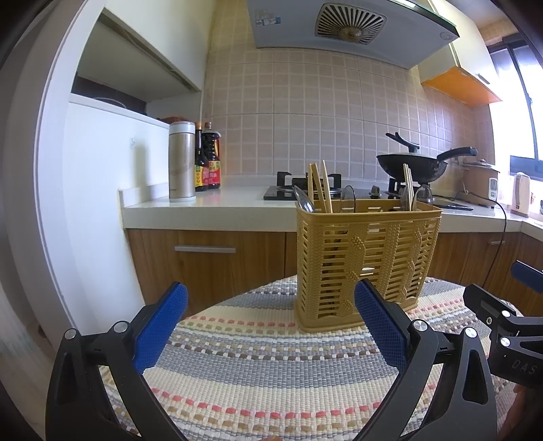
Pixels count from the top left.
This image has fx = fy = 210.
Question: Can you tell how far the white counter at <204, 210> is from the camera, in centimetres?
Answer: about 41 cm

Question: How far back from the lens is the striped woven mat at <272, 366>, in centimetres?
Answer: about 18 cm

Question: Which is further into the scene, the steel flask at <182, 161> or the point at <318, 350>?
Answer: the steel flask at <182, 161>

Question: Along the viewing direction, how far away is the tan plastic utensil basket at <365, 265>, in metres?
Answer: about 0.20 m

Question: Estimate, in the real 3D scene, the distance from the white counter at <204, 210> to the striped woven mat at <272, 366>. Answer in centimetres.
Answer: about 32 cm

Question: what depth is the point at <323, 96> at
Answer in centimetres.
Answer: about 86 cm

